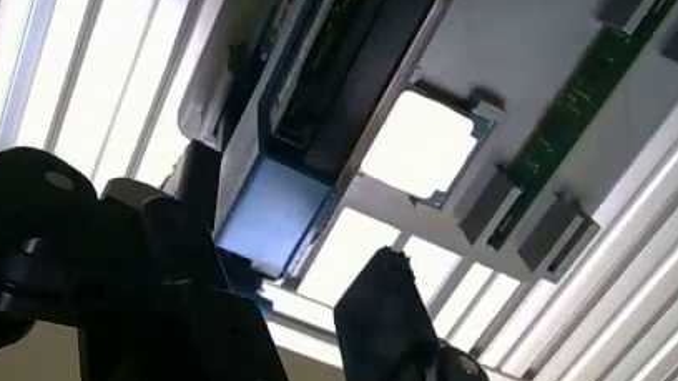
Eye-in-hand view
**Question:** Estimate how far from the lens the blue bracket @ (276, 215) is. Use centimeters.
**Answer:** 16.0 cm

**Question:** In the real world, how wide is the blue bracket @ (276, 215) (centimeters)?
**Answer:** 1.9 cm

